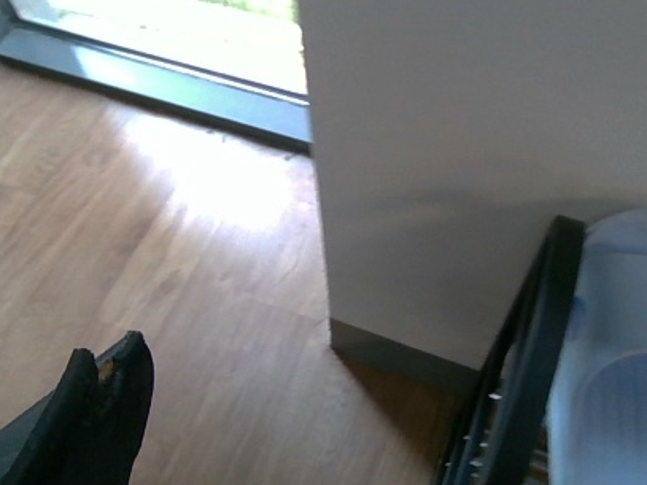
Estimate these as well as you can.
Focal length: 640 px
Input: Do you think the spot at pixel column 269, row 353 or the spot at pixel column 69, row 259 is closer to the camera?
Output: the spot at pixel column 269, row 353
Input: How much farther from the camera is the spot at pixel column 186, row 288 than the spot at pixel column 434, row 449? Roughly is fine. Spell it out.
Output: fourteen centimetres
Input: At what distance from the camera does the spot at pixel column 218, row 287 appear? Roughly is fine. Spell it out.
Output: ninety-seven centimetres
Input: Depth to the spot at pixel column 112, row 143, please. Roughly is fine. Spell it out.
Output: one hundred eighteen centimetres
Input: How far away from the viewer does the spot at pixel column 18, row 85 sit? Roughly is fine. Spell it out.
Output: one hundred thirty centimetres
Input: In the actual world, the spot at pixel column 218, row 287 is how far from the spot at pixel column 69, row 259? Roughly is fine. Spell it out.
Output: twenty-seven centimetres
